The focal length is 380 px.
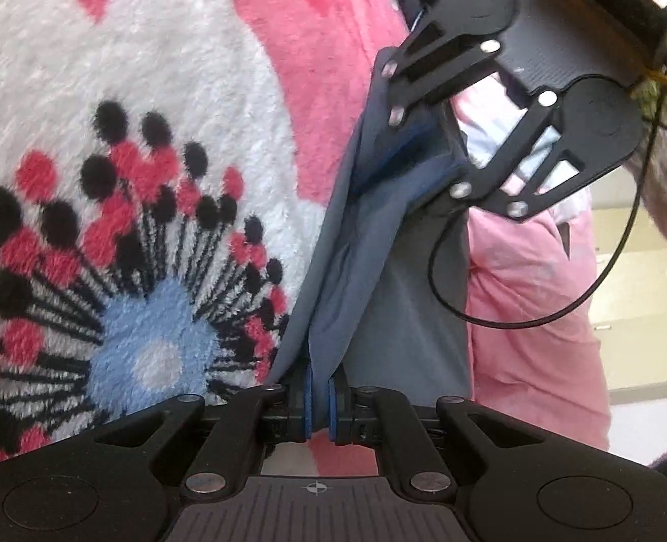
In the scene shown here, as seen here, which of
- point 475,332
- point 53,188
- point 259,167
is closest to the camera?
point 53,188

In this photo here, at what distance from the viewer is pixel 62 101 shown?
59 mm

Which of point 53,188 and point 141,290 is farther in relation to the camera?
point 141,290

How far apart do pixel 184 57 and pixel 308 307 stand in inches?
4.04

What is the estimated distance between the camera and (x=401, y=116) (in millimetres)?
179

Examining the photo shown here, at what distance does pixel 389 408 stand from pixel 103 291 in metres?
0.076

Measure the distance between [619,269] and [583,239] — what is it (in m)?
1.223

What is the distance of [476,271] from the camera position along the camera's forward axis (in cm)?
62.0

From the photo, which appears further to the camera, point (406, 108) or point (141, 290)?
point (406, 108)

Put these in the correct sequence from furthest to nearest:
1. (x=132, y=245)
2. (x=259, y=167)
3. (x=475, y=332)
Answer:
(x=475, y=332), (x=259, y=167), (x=132, y=245)

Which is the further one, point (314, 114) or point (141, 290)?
point (314, 114)

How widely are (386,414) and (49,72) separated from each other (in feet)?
0.370

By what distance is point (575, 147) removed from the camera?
14.1cm

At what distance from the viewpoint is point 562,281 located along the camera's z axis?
52.4 centimetres

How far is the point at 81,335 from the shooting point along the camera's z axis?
0.069 metres

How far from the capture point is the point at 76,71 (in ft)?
0.201

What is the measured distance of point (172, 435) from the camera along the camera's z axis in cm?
7.0

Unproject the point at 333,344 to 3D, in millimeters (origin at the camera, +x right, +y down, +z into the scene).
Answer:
(0, 28, 146)

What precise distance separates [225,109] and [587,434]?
675mm

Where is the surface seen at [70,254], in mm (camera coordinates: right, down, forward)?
(-54, -4, 65)

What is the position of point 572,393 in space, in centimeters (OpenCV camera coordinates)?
(38.6, 19.1, 50.1)

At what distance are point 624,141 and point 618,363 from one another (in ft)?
5.666

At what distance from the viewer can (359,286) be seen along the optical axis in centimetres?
16.2
